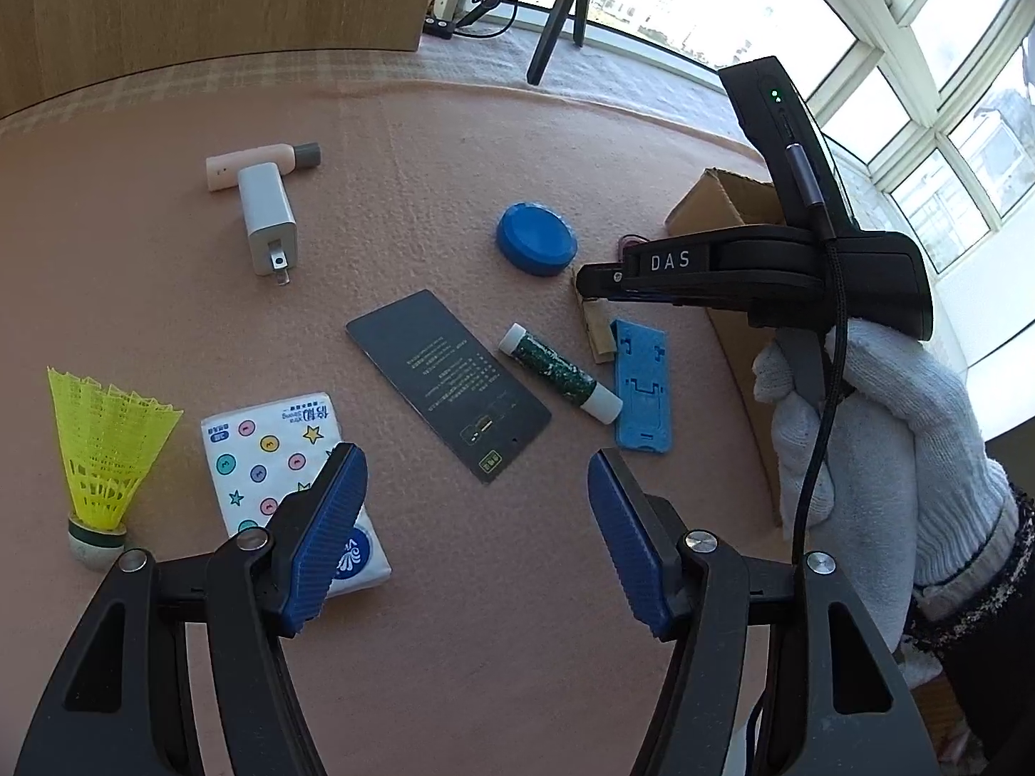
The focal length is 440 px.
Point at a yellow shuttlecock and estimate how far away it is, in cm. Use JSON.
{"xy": [113, 434], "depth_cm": 12.4}
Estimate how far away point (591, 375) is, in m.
0.234
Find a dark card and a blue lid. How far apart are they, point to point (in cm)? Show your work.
Dark card: pixel (466, 395), depth ≈ 20.6 cm
Blue lid: pixel (537, 241), depth ≈ 25.0 cm
Gap in the image plane ≈ 9.3 cm
Depth gap = 25.0 − 20.6 = 4.4 cm
Distance = √(gap in the image plane² + depth gap²) = √(9.3² + 4.4²) = 10.3 cm
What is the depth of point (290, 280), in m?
0.207
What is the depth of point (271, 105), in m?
0.264
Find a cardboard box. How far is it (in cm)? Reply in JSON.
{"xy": [723, 199], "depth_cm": 26.0}
